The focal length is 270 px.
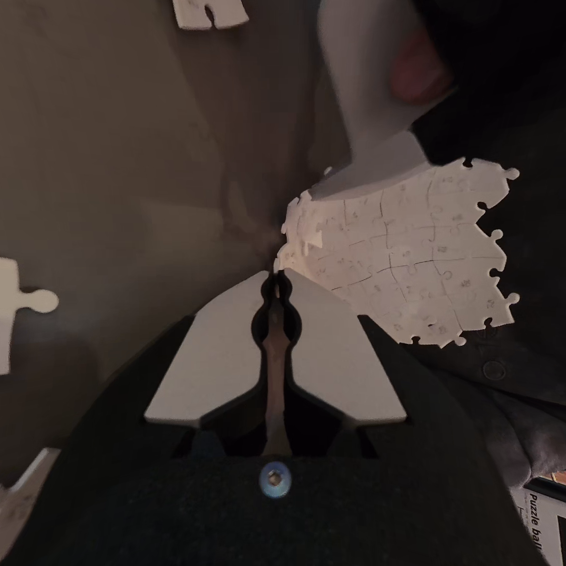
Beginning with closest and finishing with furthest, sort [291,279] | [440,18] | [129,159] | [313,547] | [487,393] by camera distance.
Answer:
[313,547] < [440,18] < [129,159] < [291,279] < [487,393]

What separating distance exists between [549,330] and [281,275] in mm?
298

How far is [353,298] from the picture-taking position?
0.18m

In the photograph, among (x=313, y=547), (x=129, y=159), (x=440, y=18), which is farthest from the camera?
(x=129, y=159)

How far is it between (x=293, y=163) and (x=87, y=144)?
11.7cm

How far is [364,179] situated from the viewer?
0.10 meters

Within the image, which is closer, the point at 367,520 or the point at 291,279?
the point at 367,520

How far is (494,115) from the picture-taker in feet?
0.23

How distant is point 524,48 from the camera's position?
60 millimetres

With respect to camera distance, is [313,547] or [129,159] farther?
[129,159]

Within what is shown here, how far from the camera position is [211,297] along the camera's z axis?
0.12 m

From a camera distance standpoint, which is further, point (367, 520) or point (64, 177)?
point (64, 177)

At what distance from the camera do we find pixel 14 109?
6.4 centimetres

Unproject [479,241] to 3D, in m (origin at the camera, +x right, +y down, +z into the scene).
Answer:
(0.112, -0.023, 0.155)

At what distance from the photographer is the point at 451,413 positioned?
0.208ft

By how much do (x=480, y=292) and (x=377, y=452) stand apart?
140 millimetres

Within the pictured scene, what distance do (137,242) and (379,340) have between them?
0.279 ft

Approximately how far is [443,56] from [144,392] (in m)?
0.11

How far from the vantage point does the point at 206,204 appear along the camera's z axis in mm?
114

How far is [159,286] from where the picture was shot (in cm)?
9.7

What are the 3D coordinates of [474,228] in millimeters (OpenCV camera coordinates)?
(108, -31, 155)

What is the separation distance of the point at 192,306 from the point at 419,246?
14.2cm

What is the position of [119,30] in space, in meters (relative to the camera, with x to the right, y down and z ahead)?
(-0.049, -0.075, 0.083)
